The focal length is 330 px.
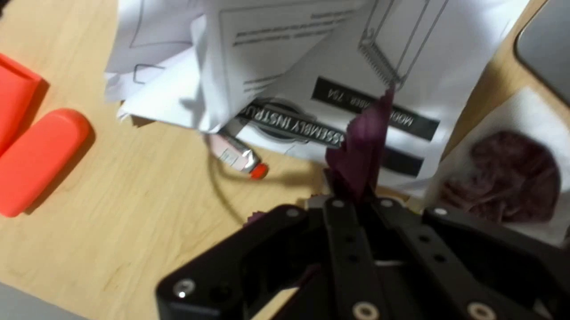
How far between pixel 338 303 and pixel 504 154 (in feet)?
0.98

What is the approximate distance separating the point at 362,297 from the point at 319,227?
44 mm

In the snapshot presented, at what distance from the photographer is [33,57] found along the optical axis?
0.26m

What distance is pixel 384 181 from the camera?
299 millimetres

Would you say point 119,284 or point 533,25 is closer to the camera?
point 533,25

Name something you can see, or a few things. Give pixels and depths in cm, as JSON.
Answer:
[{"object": "red-capped tube", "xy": [233, 154], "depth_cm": 28.7}]

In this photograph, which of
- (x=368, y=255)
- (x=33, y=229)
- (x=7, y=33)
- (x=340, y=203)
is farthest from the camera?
(x=33, y=229)

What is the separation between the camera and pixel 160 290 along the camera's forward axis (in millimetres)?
84

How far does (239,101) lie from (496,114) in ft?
0.75

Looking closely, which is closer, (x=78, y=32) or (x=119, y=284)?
(x=78, y=32)

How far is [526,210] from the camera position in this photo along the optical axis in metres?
0.31

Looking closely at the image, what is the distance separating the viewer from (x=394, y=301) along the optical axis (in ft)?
0.27

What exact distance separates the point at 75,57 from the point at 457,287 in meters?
0.30

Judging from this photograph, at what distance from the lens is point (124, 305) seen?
0.36 m

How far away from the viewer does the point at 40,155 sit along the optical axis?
28.2 cm

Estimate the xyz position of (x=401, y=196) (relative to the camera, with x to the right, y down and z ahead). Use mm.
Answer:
(109, 34, 311)

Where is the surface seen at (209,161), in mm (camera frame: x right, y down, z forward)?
(-72, 0, 303)

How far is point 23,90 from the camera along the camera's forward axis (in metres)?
0.26
